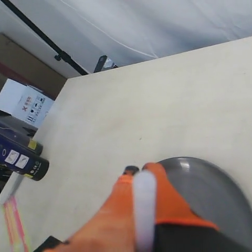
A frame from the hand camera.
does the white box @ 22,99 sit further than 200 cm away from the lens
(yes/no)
no

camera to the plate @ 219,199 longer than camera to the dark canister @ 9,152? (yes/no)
no

